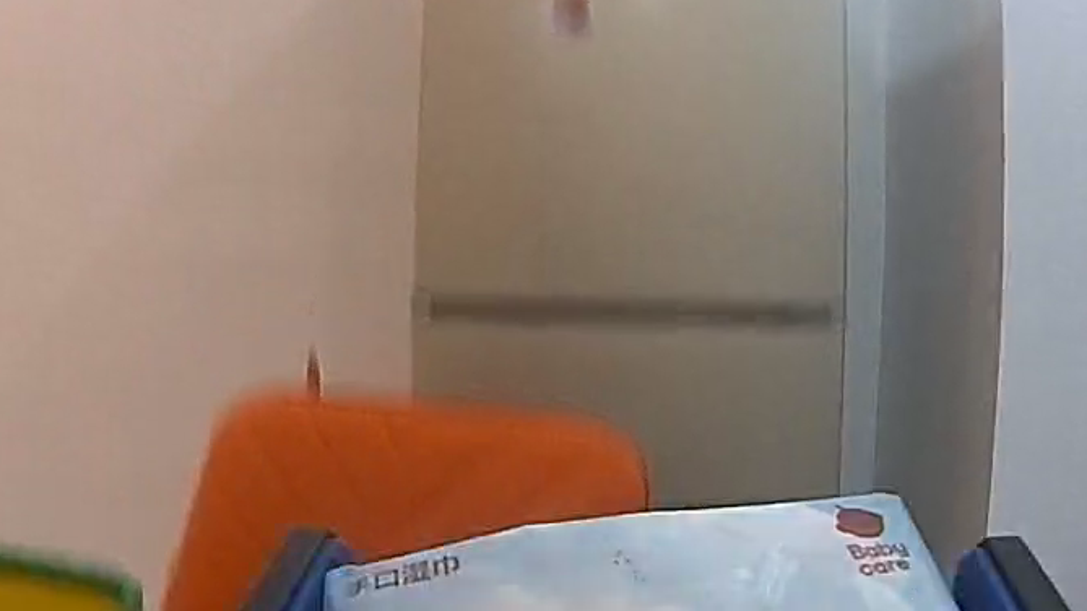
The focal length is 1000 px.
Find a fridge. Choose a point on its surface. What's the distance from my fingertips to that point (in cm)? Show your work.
Where the fingertips would meet: at (645, 542), depth: about 13.1 cm
Fridge: at (629, 125), depth: about 118.2 cm
Ahead = object depth - fingertip depth = 118.2 - 13.1 = 105.1 cm
Right of the fingertips: about -2.1 cm
Down from the fingertips: about -22.1 cm
Distance = sqrt(ahead^2 + right^2 + down^2) = sqrt(105.1^2 + (-2.1)^2 + (-22.1)^2) = 107.4 cm
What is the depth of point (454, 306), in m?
1.15
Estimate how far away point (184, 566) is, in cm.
66.5
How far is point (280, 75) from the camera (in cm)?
162.1
